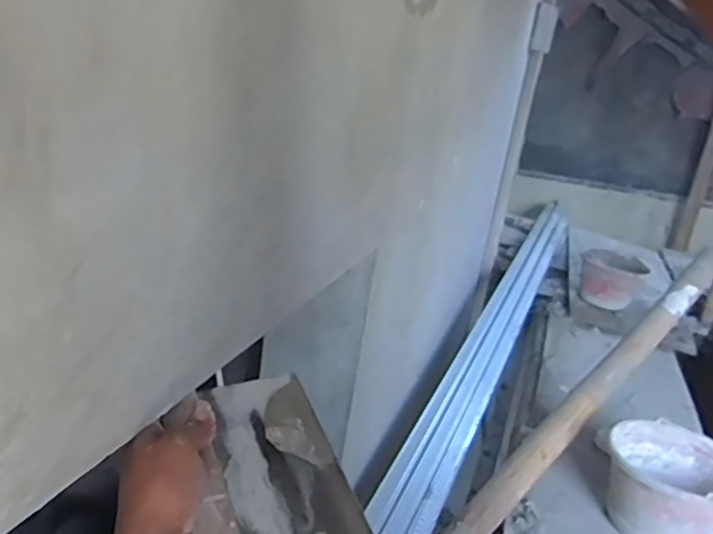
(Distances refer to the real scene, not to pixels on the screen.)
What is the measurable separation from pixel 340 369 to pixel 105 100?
29.59 inches

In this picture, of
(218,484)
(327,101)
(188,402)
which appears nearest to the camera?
(218,484)

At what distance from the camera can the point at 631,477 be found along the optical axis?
1.198m

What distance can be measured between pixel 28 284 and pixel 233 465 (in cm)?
21.4

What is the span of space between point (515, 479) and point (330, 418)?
17.66 inches

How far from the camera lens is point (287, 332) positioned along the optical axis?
1000 millimetres

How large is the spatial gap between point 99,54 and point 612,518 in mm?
1267

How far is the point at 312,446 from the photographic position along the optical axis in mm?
463

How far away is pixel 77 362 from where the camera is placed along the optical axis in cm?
34.1

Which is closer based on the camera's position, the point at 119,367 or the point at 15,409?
the point at 15,409

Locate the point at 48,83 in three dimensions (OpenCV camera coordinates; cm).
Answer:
(-13.8, -8.2, 28.5)

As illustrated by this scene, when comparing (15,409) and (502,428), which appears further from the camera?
(502,428)

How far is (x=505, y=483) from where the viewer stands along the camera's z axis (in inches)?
49.54

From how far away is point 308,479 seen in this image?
0.450 meters

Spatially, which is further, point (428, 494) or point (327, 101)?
point (428, 494)

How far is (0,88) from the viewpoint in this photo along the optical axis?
0.844 ft

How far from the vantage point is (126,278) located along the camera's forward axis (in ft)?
1.230

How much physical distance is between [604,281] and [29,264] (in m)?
2.386

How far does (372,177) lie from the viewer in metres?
0.859

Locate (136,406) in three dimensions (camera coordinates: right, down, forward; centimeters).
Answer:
(-14.4, 9.1, 41.4)

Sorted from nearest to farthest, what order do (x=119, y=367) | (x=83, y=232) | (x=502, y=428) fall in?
(x=83, y=232)
(x=119, y=367)
(x=502, y=428)

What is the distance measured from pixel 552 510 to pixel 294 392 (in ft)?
3.067

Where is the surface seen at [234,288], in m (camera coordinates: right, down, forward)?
(-0.101, 0.018, 0.530)
